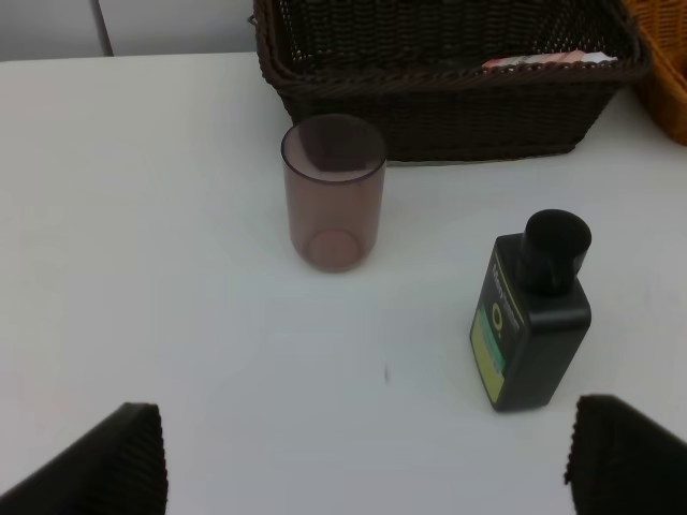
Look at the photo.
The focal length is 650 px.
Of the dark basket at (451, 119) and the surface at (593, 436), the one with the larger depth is the dark basket at (451, 119).
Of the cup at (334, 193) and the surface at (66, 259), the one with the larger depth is the surface at (66, 259).
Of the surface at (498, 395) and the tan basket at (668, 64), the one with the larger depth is the tan basket at (668, 64).
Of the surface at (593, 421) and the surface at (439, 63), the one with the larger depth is the surface at (439, 63).
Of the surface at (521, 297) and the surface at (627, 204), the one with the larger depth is the surface at (627, 204).
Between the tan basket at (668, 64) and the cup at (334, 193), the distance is 0.340 m.
